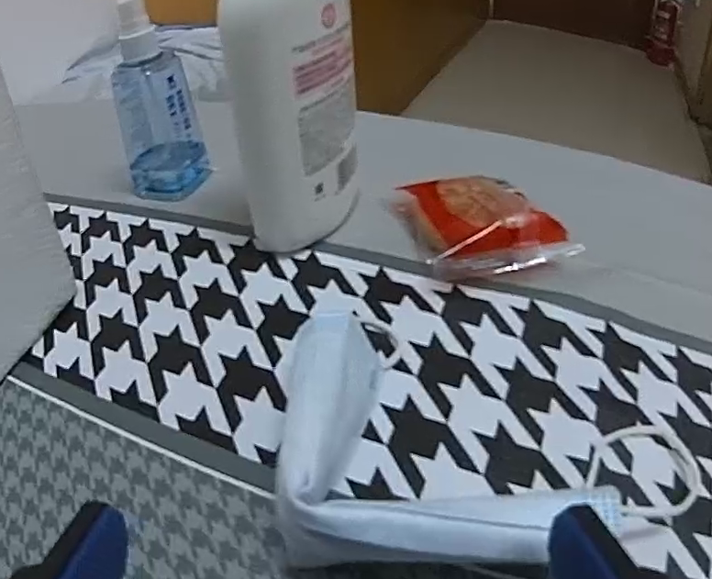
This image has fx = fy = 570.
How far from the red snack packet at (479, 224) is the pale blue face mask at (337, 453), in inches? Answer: Approximately 5.4 inches
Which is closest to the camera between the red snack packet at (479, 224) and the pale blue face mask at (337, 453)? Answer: The pale blue face mask
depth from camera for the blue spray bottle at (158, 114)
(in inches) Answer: Approximately 11.8 inches
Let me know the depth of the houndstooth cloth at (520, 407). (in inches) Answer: Approximately 8.1 inches
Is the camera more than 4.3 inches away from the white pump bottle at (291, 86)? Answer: Yes
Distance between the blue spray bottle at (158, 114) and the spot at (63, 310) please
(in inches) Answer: Approximately 4.9 inches
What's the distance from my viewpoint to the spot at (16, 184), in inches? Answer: Approximately 8.3 inches
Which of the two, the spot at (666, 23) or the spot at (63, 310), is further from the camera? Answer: The spot at (666, 23)
